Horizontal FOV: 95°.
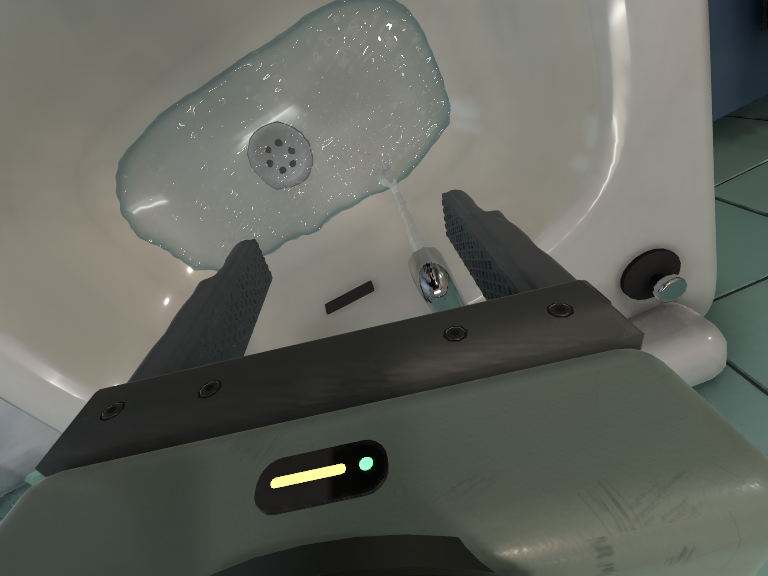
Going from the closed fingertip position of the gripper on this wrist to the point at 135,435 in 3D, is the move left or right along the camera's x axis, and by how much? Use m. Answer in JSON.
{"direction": "left", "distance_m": 0.030}

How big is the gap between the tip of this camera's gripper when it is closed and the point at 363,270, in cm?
15.2

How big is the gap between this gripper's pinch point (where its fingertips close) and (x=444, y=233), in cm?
14.8

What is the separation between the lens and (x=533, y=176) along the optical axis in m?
0.272

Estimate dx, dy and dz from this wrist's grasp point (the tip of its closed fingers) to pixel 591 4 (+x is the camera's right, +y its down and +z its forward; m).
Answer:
(0.128, -0.128, 0.010)

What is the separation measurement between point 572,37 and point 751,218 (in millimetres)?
333

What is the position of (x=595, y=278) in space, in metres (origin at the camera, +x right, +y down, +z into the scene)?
(0.165, -0.007, 0.277)

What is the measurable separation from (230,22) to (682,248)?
377mm

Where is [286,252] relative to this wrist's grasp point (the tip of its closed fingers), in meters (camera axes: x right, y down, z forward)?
(-0.086, -0.011, 0.188)

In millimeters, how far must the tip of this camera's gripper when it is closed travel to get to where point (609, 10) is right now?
184

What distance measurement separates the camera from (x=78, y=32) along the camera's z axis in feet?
0.702

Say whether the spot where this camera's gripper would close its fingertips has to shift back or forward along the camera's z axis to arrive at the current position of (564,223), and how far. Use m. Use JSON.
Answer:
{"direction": "forward", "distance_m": 0.072}

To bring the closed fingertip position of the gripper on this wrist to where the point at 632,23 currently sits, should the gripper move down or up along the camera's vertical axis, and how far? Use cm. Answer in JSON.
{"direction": "up", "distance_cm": 11.7}

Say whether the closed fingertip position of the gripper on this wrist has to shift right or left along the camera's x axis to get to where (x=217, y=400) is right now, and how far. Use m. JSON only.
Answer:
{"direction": "left", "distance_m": 0.016}

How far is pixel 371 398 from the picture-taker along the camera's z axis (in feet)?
0.203

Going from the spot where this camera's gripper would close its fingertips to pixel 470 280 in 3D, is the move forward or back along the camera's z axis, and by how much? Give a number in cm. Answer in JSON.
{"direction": "forward", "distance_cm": 9.6}

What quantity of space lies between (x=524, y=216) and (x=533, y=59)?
0.105 metres

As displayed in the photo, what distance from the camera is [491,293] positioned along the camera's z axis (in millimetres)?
123

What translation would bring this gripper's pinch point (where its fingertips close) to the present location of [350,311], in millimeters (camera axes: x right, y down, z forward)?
(-14, 47, 131)

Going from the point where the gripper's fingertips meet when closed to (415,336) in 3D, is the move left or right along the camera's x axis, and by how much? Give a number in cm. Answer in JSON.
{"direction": "right", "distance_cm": 2.2}
